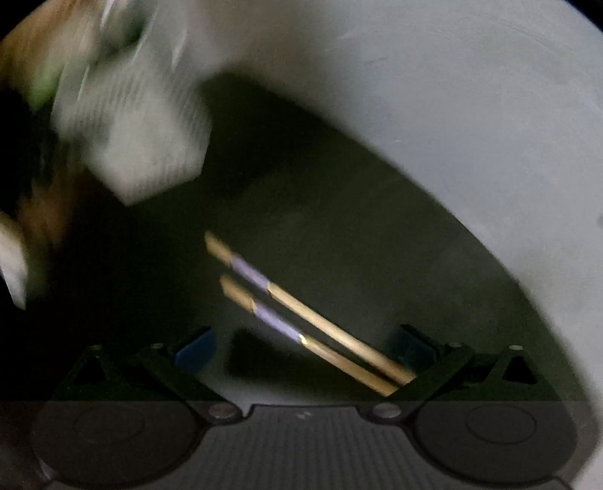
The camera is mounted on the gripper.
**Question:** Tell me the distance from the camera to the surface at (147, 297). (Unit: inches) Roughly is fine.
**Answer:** Its depth is about 8 inches.

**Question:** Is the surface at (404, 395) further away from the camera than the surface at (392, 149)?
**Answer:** No.

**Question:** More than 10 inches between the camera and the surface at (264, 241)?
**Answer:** No.

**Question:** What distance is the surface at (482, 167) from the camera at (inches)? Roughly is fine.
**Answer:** The depth is 5 inches.

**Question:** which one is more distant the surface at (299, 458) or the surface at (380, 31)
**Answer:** The surface at (380, 31).

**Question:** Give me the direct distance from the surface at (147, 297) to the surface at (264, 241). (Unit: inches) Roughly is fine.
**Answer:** About 4 inches, straight-line.

